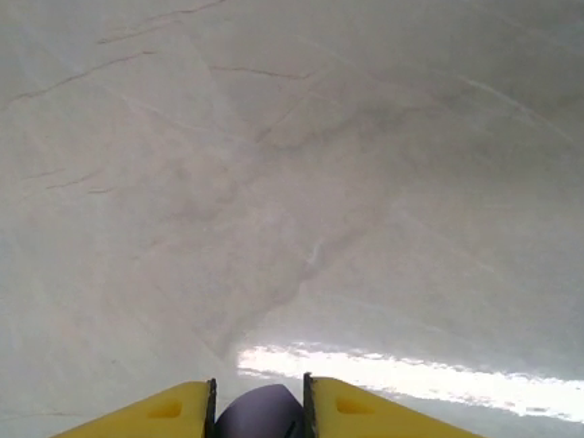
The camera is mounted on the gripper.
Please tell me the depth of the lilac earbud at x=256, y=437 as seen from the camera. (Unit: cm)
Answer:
around 8.4 centimeters
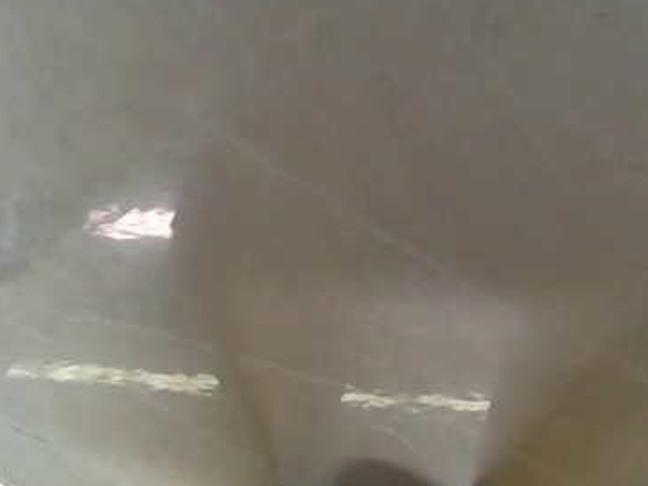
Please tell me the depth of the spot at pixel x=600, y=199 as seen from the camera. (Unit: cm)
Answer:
around 5.9 centimeters
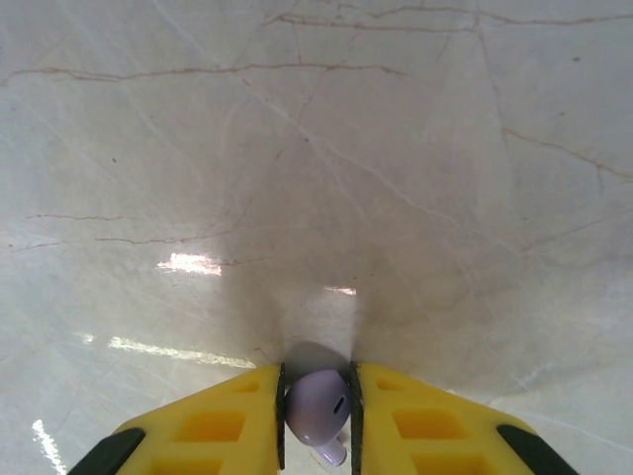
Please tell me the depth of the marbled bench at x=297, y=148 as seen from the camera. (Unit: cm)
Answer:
around 6.7 centimeters
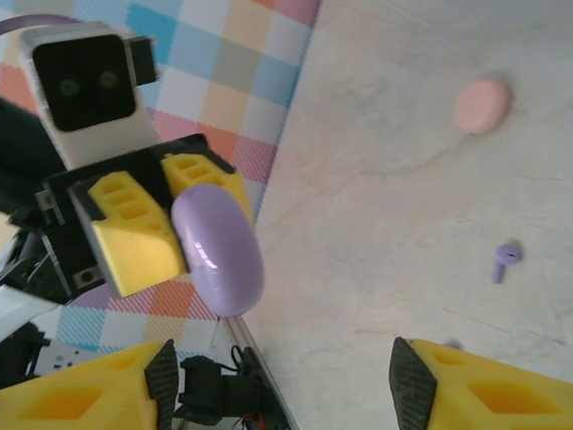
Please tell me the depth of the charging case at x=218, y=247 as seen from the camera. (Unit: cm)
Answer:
around 13.3 centimeters
